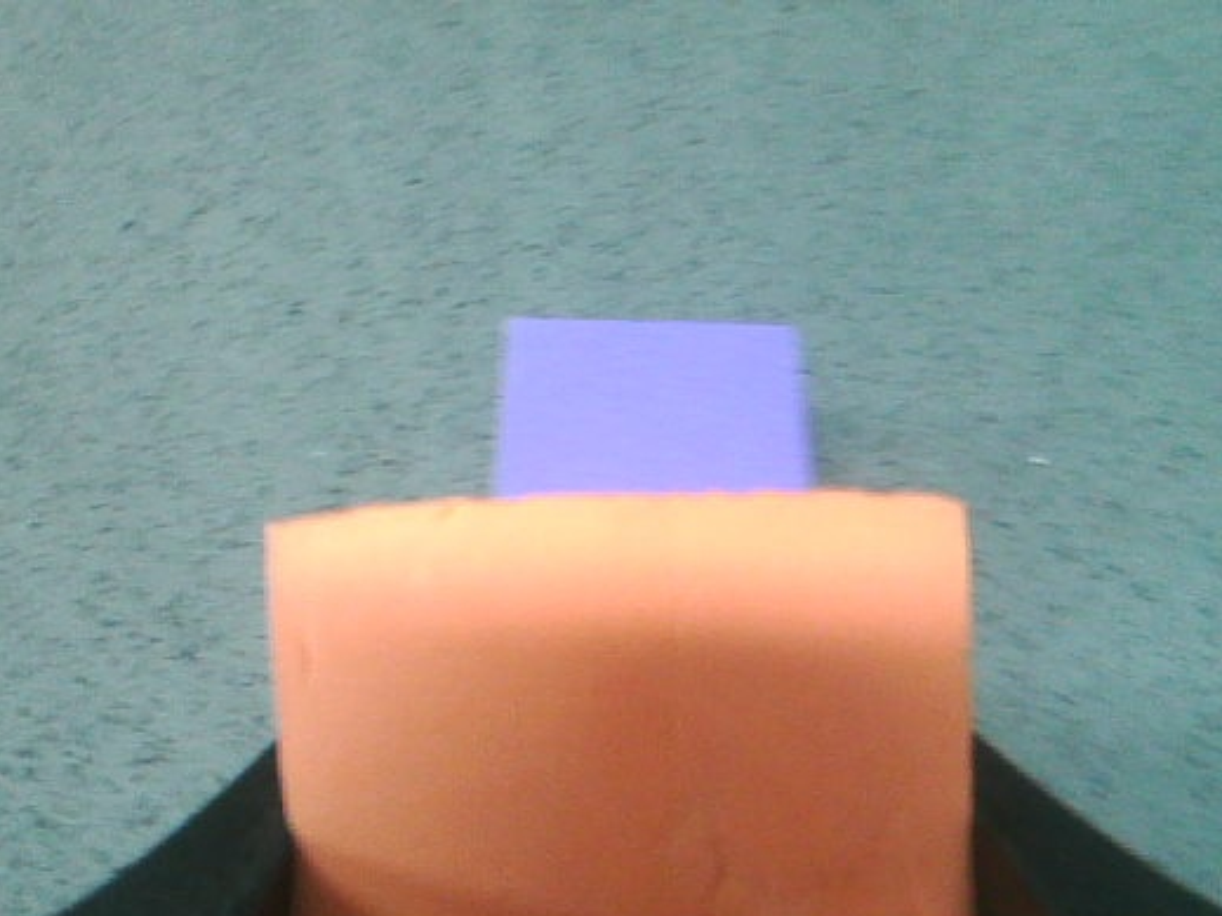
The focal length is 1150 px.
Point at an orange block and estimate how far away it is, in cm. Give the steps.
Pixel: (629, 764)
Opposite edges: (290, 821), (968, 808)
Size in pixels = √((968 − 290)² + (821 − 808)²) = 678 px
Physical size ≈ 5.4 cm
Depth = focal length × physical size ÷ size in pixels = 1150 × 5.4 ÷ 678 = 9.2 cm
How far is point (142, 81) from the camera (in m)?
0.36
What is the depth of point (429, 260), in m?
0.33
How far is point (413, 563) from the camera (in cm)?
9.1
